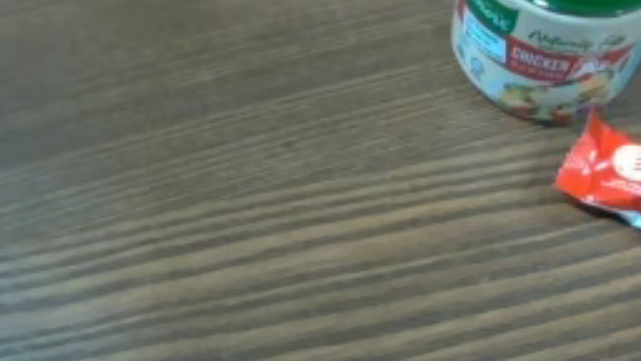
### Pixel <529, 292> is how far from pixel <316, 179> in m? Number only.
0.078

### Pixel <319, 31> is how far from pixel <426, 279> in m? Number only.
0.103

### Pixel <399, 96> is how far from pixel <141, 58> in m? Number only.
0.094

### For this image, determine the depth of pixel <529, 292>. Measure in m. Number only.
0.249

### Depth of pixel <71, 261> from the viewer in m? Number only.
0.263

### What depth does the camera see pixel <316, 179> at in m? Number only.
0.271

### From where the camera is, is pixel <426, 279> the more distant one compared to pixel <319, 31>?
no

